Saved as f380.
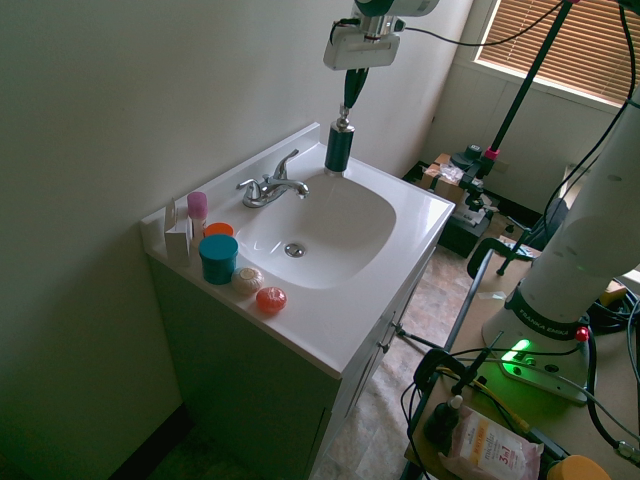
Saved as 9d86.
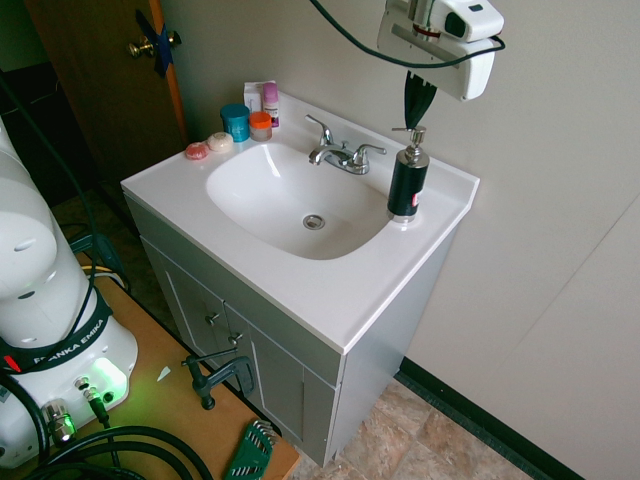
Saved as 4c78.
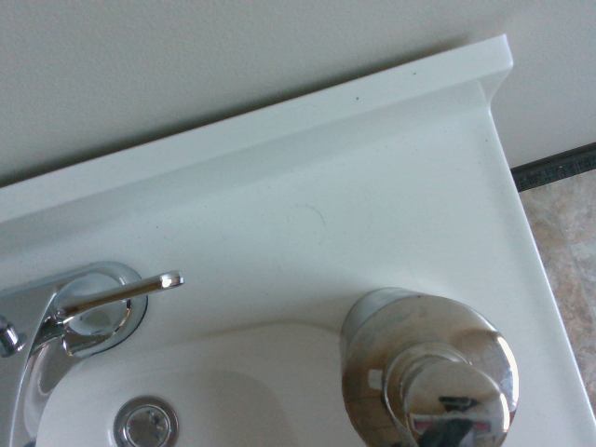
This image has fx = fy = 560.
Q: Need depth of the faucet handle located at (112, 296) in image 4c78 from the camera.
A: Somewhere near 10.5 inches.
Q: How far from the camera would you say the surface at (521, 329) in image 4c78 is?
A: About 13.0 inches.
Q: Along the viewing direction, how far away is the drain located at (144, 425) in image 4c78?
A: Looks like 13.0 inches.
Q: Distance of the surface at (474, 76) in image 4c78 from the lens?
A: Close to 11.3 inches.
